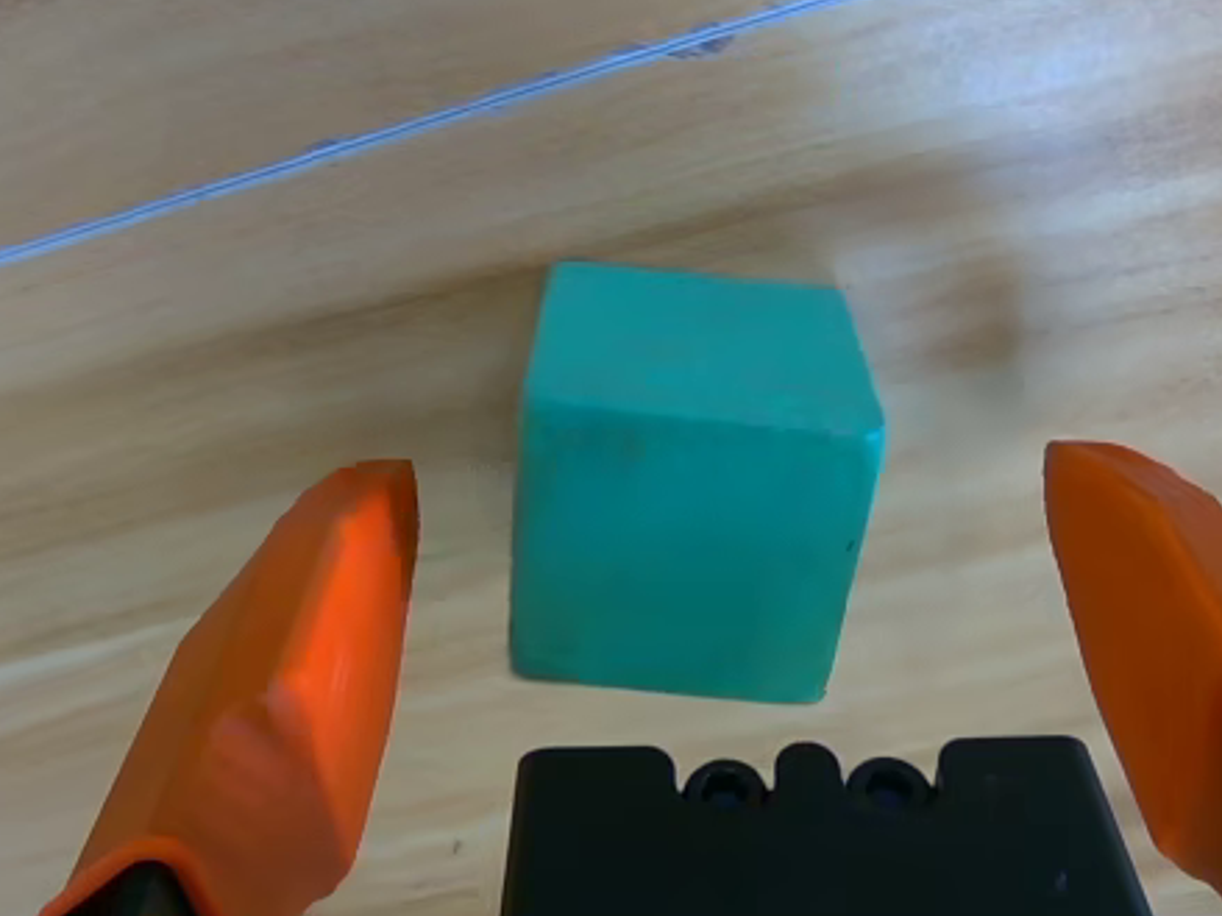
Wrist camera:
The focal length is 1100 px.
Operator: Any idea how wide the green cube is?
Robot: 1.5 inches
